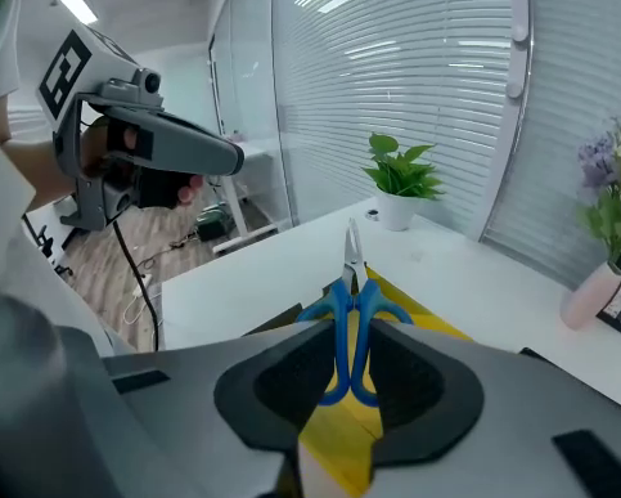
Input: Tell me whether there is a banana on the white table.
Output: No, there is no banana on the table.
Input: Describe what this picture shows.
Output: A gripper holds blue-handled scissors over a white table with something yellow on it, near potted greenery and flowers by windows with blinds, while a person at the left holds another gripper device.
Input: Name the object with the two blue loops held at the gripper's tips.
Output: It is a pair of scissors.
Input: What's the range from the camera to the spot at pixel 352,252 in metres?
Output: 0.14
